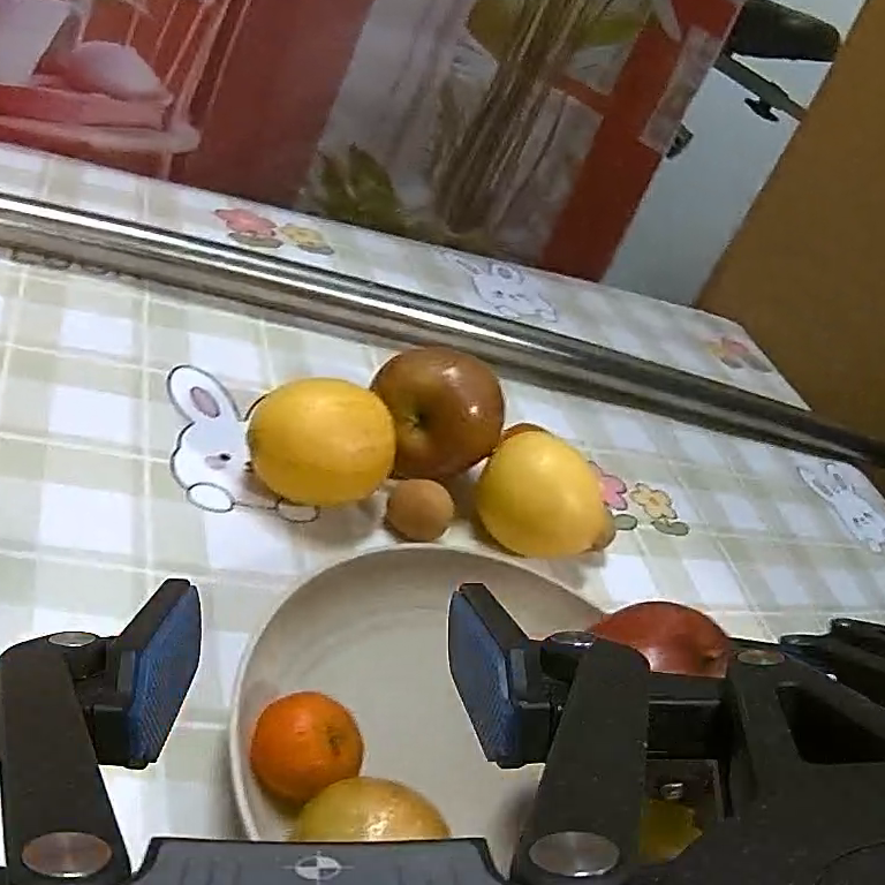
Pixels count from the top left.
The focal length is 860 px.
**Question:** which direction in depth does the red apple @ x=671, y=635 travel to get to the big yellow fruit @ x=319, y=437: farther from the camera or closer to it?
**Answer:** Farther.

**Question:** If the red apple @ x=671, y=635 stays put, which way does the big yellow fruit @ x=319, y=437 go to reach it, right or left?
**Answer:** Right.

**Question:** Does the big yellow fruit @ x=319, y=437 have a width smaller than 4 centimeters? Write 1 for yes and 0 for no.
**Answer:** 0

**Question:** i want the plate @ x=357, y=635 where the brown apple @ x=440, y=395 is. how far left/right, up/down and forward/back in camera terms? (in cm)
**Answer:** Right: 4.0 centimeters, then up: 8.9 centimeters, then forward: 7.1 centimeters.

**Question:** In the image, is the plate @ x=357, y=635 down or up with respect to the big yellow fruit @ x=319, y=437?
**Answer:** Down.

**Question:** In the image, is the red apple @ x=671, y=635 up or down from the brown apple @ x=440, y=395?
**Answer:** Down.

